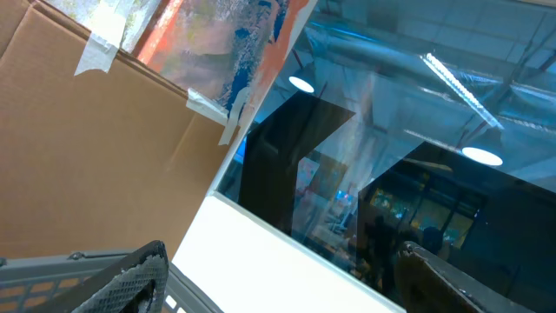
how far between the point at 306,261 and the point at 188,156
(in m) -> approximately 0.450 meters
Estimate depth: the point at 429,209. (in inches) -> approximately 29.2 inches
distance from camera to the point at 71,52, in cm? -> approximately 43.6 centimeters
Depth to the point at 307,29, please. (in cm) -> approximately 95.0 centimeters
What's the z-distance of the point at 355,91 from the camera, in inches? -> approximately 33.8 inches
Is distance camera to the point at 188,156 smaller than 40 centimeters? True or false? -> false
